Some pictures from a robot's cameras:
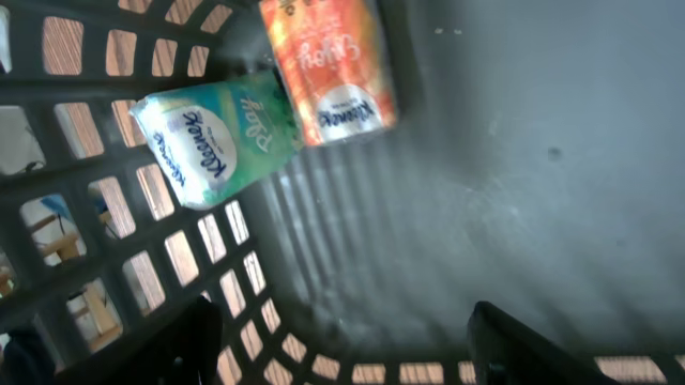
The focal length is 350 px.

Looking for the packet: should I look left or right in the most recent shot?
Left
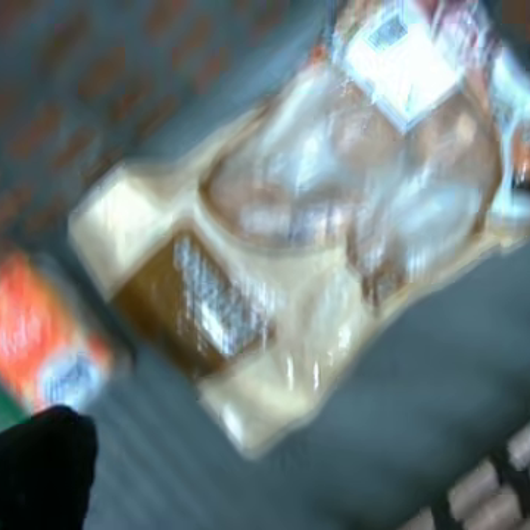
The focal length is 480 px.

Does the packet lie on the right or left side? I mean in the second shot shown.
Left
